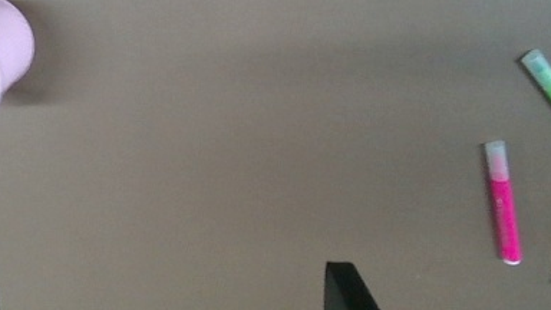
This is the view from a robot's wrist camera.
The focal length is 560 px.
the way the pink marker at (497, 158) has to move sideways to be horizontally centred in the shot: left.
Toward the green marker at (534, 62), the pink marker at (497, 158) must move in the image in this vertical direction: up.
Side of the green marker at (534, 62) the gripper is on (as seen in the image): left
